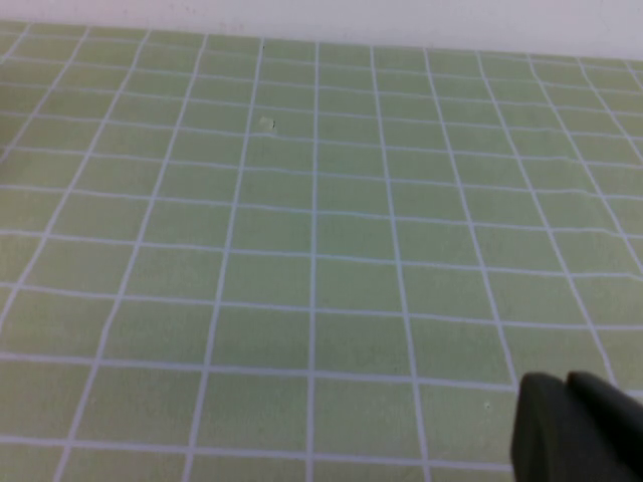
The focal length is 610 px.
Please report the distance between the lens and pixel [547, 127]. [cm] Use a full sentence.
Looking through the camera, pixel [547, 127] is about 51 cm away.
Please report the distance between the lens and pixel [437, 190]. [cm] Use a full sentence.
Looking through the camera, pixel [437, 190] is about 42 cm away.
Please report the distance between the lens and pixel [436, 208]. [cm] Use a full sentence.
Looking through the camera, pixel [436, 208] is about 41 cm away.
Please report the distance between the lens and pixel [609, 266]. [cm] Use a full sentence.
Looking through the camera, pixel [609, 266] is about 39 cm away.
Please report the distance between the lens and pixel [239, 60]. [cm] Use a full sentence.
Looking through the camera, pixel [239, 60] is about 53 cm away.
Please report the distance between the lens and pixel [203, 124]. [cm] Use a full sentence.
Looking through the camera, pixel [203, 124] is about 45 cm away.
